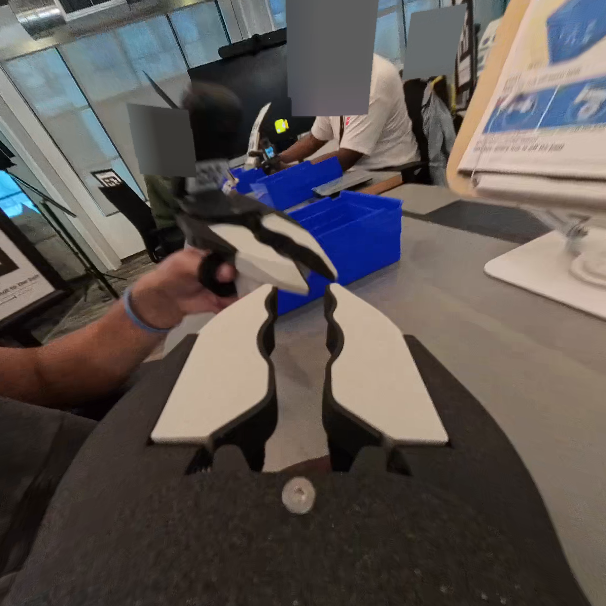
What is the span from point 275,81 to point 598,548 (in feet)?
14.033

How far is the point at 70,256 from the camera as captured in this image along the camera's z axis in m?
3.777

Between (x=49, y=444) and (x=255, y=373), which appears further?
(x=49, y=444)

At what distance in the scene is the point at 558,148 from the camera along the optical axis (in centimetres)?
24.7

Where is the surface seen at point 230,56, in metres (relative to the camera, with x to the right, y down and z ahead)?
(-0.806, -2.759, 3.091)

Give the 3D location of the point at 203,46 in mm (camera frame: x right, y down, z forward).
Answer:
(-1408, -3620, 3903)

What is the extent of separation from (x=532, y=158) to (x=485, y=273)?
0.155m

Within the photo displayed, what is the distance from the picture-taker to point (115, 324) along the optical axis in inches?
13.01

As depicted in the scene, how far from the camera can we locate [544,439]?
19.8 cm

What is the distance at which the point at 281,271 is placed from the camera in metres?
0.187

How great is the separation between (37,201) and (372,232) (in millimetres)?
4937

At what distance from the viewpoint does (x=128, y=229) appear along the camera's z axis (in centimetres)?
445.7

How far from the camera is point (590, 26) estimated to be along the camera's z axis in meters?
0.236

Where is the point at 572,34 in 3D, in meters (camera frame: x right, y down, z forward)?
(0.241, -0.238, 0.246)

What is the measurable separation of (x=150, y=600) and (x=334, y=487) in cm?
3.1

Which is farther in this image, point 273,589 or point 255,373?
point 255,373

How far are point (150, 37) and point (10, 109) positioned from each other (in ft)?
6.607

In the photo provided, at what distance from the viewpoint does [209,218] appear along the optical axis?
0.220m

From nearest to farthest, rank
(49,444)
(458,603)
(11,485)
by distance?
(458,603) → (11,485) → (49,444)

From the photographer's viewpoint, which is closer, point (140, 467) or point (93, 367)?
point (140, 467)

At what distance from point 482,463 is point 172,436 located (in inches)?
2.70

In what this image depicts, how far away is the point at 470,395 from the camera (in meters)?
0.072

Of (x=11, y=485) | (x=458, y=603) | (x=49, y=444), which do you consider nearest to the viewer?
(x=458, y=603)
